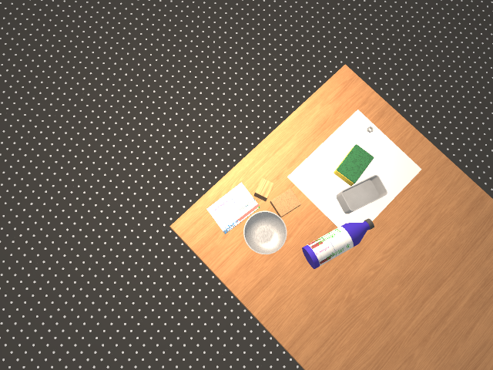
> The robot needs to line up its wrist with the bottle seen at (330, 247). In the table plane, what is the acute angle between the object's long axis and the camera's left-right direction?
28 deg.
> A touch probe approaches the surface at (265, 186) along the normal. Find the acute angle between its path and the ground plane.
90 deg.
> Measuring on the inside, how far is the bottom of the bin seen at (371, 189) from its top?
52 millimeters.
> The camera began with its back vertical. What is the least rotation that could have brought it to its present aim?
76 deg.
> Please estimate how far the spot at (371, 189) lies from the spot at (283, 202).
273 millimeters.
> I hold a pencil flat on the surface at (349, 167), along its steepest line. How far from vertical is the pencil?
90 deg.
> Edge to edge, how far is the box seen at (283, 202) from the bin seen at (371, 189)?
112 millimeters.
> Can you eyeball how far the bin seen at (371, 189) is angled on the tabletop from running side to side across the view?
26 deg.
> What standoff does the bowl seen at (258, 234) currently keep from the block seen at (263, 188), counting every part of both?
34 millimeters.
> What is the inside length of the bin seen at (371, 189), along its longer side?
119 millimeters.
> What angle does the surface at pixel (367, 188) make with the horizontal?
0 deg.
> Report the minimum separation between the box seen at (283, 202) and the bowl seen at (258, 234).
10 millimeters.
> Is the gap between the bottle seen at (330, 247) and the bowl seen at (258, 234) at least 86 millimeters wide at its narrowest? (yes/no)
No.
